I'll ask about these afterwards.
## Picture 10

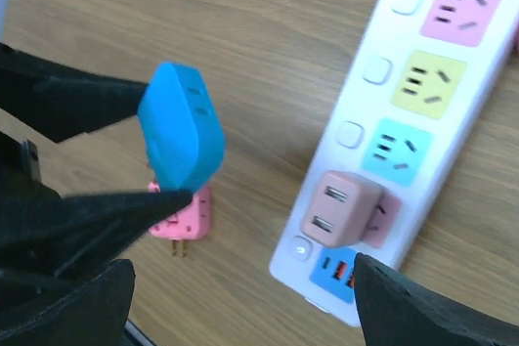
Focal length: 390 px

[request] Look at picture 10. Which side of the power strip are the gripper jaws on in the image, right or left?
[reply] left
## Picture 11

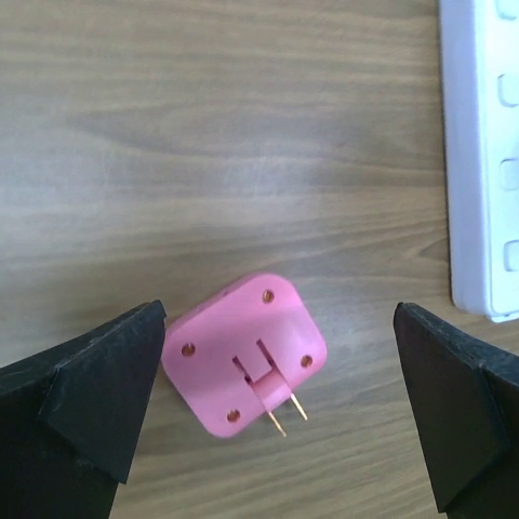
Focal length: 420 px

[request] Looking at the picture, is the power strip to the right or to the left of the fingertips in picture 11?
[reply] right
